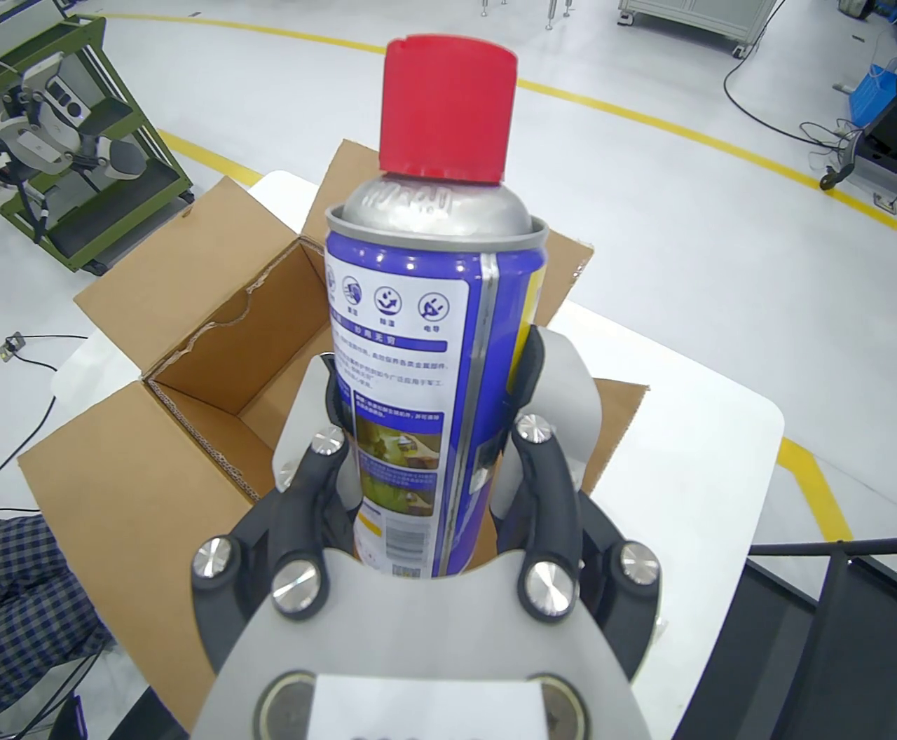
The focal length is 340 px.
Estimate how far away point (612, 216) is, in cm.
142.4
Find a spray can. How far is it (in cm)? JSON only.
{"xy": [434, 258], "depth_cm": 7.5}
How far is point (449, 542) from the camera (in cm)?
12.4
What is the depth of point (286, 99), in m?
2.011
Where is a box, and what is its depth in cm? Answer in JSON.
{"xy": [216, 307], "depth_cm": 36.7}
